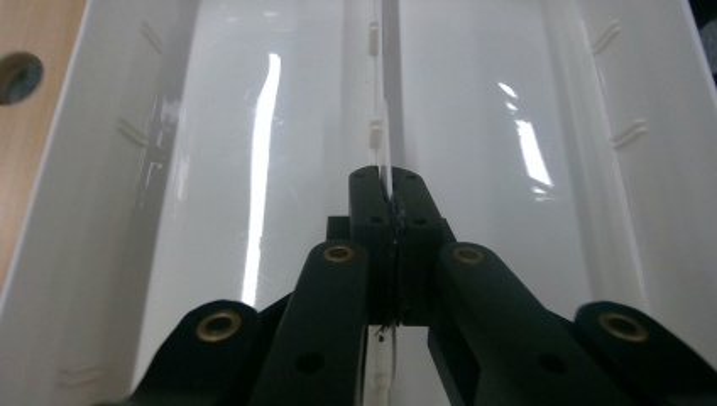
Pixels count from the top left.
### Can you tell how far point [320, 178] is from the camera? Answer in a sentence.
The range from the camera to point [320, 178] is 18.5 cm.

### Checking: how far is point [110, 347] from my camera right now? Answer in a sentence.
Point [110, 347] has a depth from the camera of 15.9 cm.

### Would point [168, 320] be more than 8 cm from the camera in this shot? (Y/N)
Y.

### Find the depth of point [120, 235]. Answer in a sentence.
Point [120, 235] sits 16.8 cm from the camera.

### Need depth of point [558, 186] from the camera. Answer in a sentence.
The estimated depth of point [558, 186] from the camera is 18.0 cm.

